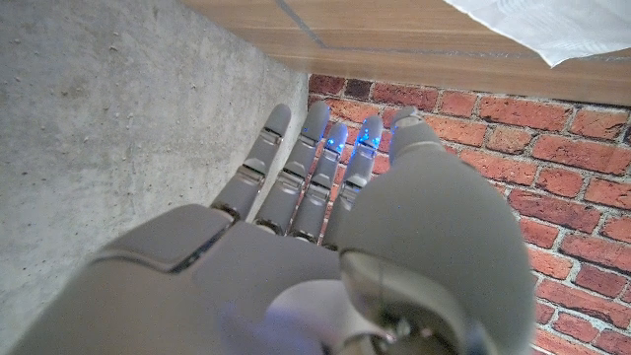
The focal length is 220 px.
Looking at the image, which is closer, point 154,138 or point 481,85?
point 154,138

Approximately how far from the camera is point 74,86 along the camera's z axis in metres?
0.33

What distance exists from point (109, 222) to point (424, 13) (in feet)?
2.01

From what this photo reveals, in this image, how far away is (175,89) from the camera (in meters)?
0.46

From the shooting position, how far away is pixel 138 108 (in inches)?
15.94

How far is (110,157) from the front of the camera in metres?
0.39

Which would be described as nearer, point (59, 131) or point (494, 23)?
point (494, 23)

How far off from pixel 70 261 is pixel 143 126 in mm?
243

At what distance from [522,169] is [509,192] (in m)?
0.06

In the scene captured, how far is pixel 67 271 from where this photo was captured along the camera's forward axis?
0.37 metres

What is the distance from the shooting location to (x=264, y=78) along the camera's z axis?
67.9cm

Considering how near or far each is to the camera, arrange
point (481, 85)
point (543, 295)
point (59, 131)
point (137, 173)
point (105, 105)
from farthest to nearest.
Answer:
1. point (543, 295)
2. point (481, 85)
3. point (137, 173)
4. point (105, 105)
5. point (59, 131)

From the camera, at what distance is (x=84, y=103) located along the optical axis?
13.38 inches

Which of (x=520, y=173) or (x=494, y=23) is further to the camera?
(x=520, y=173)

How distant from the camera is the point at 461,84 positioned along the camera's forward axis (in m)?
0.57

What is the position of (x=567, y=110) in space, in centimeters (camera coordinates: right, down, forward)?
(60.3, -16.7, 53.4)

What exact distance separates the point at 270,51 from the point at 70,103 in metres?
0.44

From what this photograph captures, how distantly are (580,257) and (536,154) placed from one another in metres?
0.27

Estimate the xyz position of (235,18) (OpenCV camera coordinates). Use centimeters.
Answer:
(-16.9, -31.0, 44.1)

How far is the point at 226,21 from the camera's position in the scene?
1.523 feet

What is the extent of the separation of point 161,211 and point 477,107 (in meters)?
0.83

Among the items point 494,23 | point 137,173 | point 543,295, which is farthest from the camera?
point 543,295

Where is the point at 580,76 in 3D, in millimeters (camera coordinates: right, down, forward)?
(469, -181, 395)
